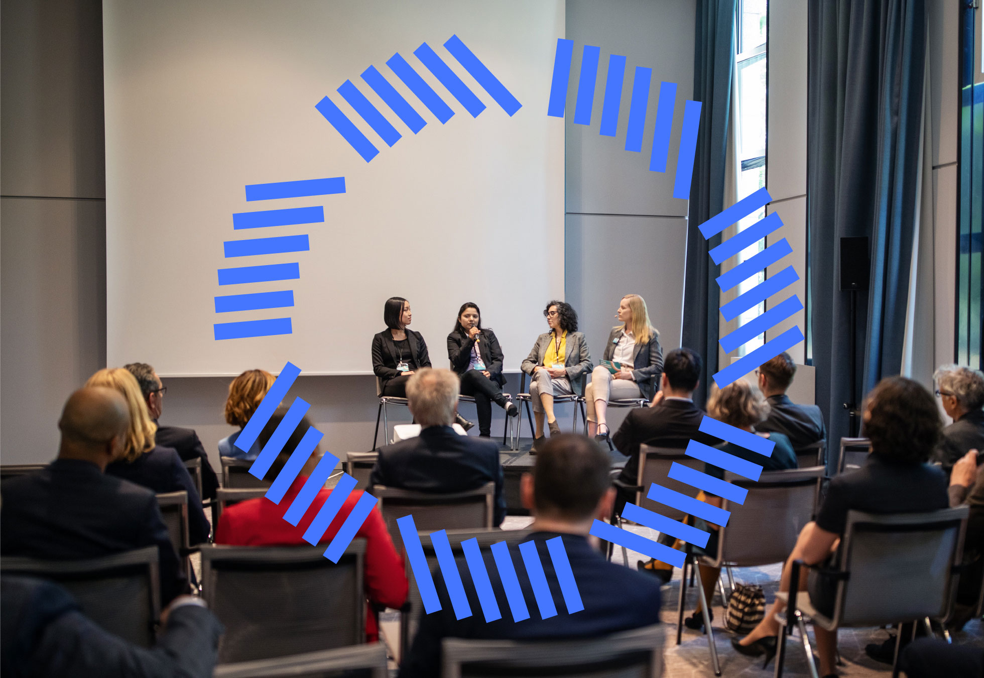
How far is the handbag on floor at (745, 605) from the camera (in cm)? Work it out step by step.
Edge pixels: (746, 584), (746, 634)
True span ≈ 20.3 cm
Span in pixels = 634 − 584 = 50 px
Focal length ≈ 740 px
Depth = focal length × true span ÷ span in pixels = 740 × 20.3 ÷ 50 = 300.4 cm
